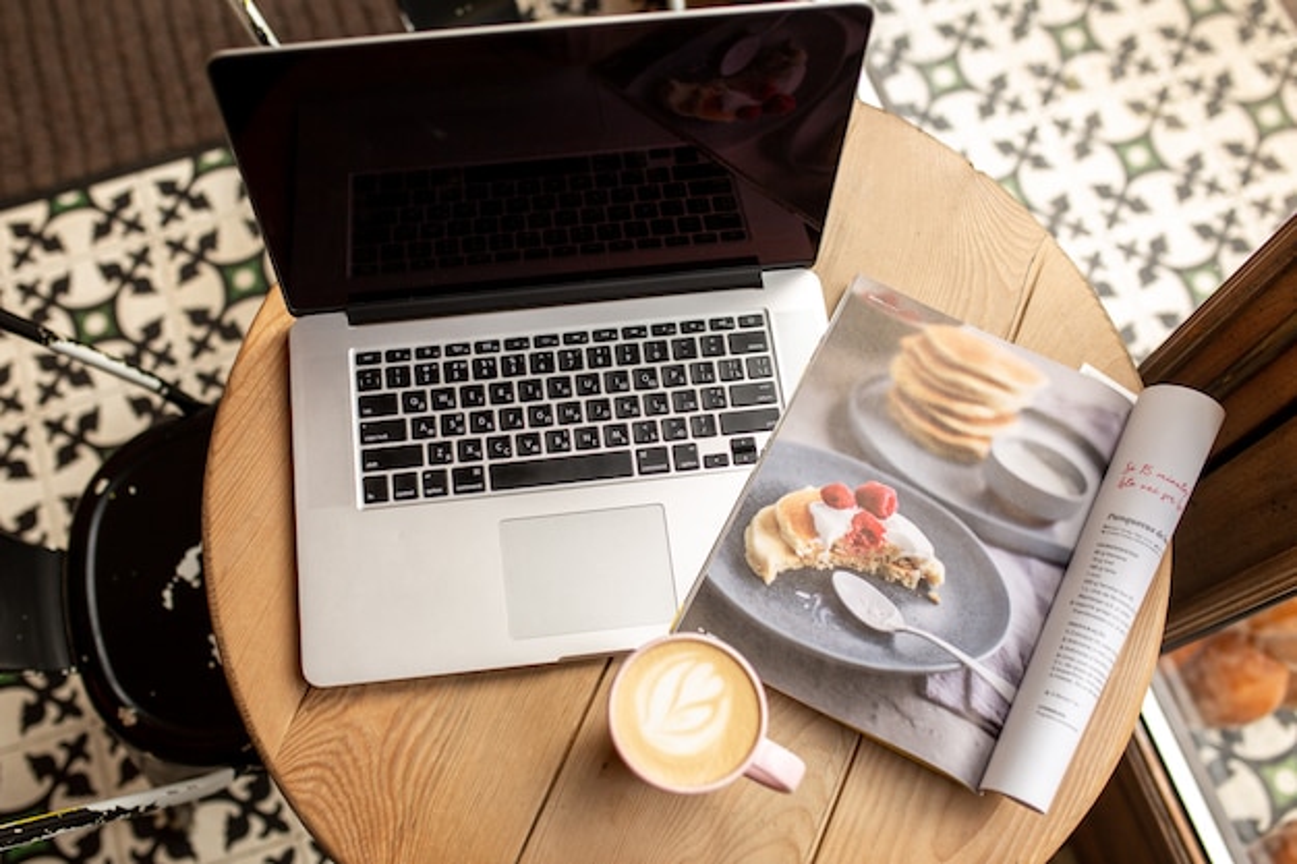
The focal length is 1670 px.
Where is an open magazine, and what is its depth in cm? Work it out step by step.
Pixel: (952, 539)
Edge pixels: (786, 693), (1171, 386)
Size in pixels = √((1171 - 786)² + (693 - 386)²) = 492 px
Real size ≈ 29.5 cm
Distance = focal length × real size / size in pixels = 1670 × 29.5 / 492 = 100.1 cm
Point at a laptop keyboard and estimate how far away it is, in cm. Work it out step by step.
Pixel: (564, 409)
Edge pixels: (357, 429), (775, 384)
Size in pixels = √((775 - 357)² + (429 - 384)²) = 420 px
Real size ≈ 26.2 cm
Distance = focal length × real size / size in pixels = 1670 × 26.2 / 420 = 104.2 cm
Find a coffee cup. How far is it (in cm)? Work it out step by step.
Pixel: (695, 717)
Edge pixels: (618, 670), (798, 782)
Size in pixels = √((798 - 618)² + (782 - 670)²) = 212 px
Real size ≈ 11.7 cm
Distance = focal length × real size / size in pixels = 1670 × 11.7 / 212 = 92.2 cm
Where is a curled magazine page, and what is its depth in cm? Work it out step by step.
Pixel: (1103, 589)
Edge pixels: (1012, 796), (1190, 390)
Size in pixels = √((1190 - 1012)² + (796 - 390)²) = 443 px
Real size ≈ 26.1 cm
Distance = focal length × real size / size in pixels = 1670 × 26.1 / 443 = 98.4 cm
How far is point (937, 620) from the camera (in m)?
0.992
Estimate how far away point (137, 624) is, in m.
1.185
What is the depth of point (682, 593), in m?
1.004
